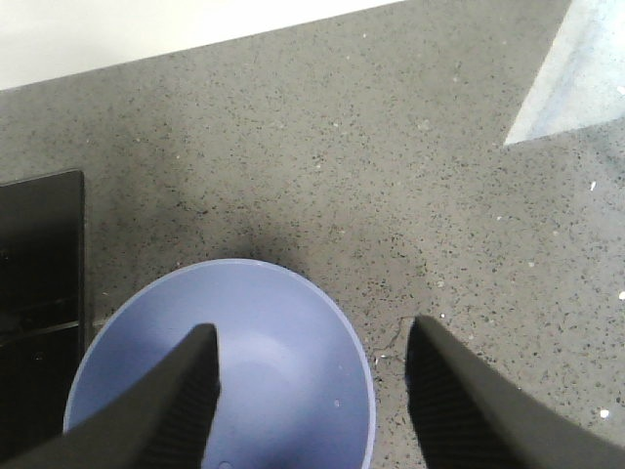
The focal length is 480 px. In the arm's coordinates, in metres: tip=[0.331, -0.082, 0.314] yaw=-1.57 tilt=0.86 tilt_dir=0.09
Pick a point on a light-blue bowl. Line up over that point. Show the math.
Light-blue bowl: pixel (284, 322)
Spot straight below the gripper: (349, 421)
Gap right in the image ≈ -0.040 m
Gap up in the image ≈ 0.063 m
Image right, in the arm's axes = (cos(yaw), sin(yaw)) = (cos(-1.57), sin(-1.57)) = (0.001, -1.000)
Image up, in the arm's axes = (-sin(yaw), cos(yaw)) = (1.000, 0.001)
Move = gap right × image right + gap up × image up = -0.040 × (0.001, -1.000) + 0.063 × (1.000, 0.001) = (0.063, 0.040) m
Target = tip + move = (0.331, -0.082) + (0.063, 0.040) = (0.394, -0.042) m
Distance to move = √(0.063² + 0.040²) = 0.075 m
Already lined up (within 0.02 m)? 0.075 ≥ 0.02, so no
